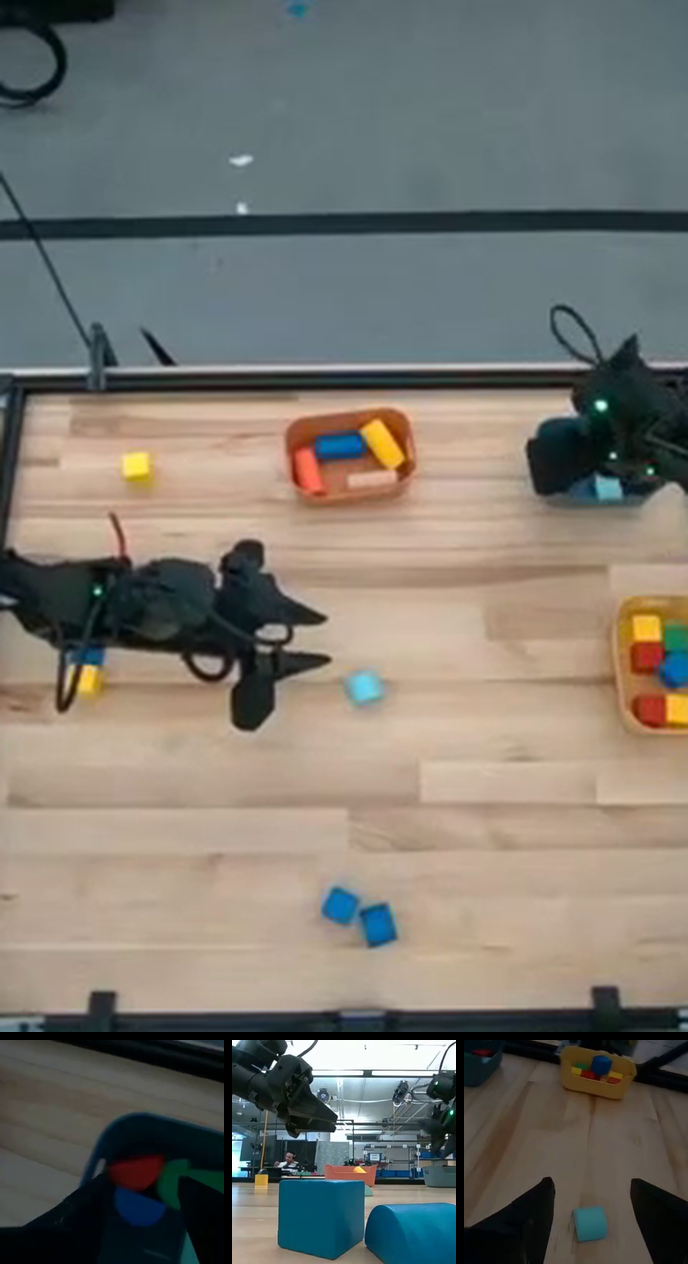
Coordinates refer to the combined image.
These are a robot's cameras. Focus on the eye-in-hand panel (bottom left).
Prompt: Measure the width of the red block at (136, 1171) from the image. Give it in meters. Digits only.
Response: 0.026

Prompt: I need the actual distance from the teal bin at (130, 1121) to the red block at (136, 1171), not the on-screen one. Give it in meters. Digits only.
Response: 0.039

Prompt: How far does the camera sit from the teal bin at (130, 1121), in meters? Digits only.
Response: 0.146

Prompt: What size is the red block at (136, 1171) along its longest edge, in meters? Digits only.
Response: 0.039

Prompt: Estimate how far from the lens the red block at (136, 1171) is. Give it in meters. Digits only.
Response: 0.161

